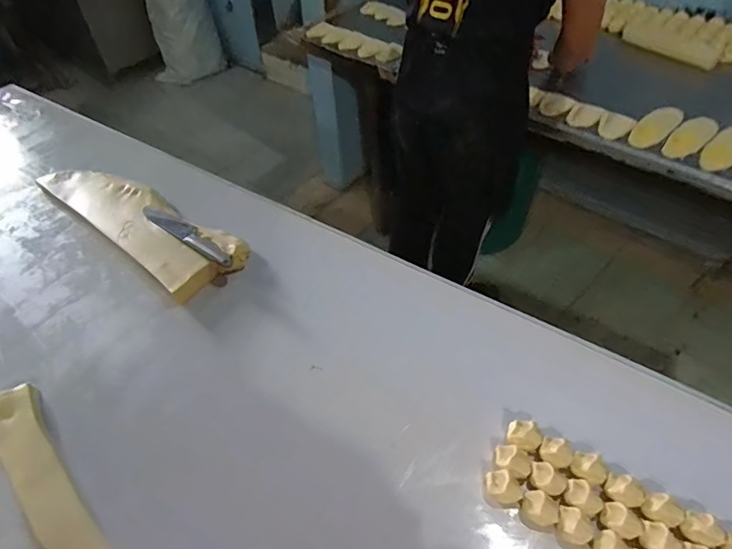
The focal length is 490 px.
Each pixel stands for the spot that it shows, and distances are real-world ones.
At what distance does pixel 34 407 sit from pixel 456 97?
1186 mm

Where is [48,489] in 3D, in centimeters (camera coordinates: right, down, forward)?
(-47.0, 31.7, 66.8)

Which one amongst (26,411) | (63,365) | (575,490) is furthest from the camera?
(63,365)

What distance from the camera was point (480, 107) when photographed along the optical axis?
1373 millimetres

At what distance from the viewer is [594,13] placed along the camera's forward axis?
3.790 feet

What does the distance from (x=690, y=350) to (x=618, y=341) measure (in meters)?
0.239

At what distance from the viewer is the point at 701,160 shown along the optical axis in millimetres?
1199

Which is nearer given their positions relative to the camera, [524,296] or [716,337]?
[716,337]

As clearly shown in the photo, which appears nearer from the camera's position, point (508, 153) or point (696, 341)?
point (508, 153)

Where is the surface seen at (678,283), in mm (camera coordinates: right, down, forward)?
(1189, 47, 1963)

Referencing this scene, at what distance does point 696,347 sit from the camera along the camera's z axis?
1805 mm

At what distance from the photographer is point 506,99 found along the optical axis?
134.1cm

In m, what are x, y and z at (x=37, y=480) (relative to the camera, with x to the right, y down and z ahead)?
(-0.489, 0.305, 0.672)

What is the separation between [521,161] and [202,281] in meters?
0.976

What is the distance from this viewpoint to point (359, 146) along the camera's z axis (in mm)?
2449

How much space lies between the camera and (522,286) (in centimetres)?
218.4

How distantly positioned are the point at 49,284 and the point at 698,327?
205.9 cm

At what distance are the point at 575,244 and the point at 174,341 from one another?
1744 millimetres

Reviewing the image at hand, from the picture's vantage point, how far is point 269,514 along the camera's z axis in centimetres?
78.9

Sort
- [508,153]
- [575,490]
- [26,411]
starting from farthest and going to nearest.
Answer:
[508,153] → [26,411] → [575,490]

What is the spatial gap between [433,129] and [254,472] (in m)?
1.045

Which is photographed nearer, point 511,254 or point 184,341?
point 184,341

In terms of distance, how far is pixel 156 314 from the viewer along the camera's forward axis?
895mm
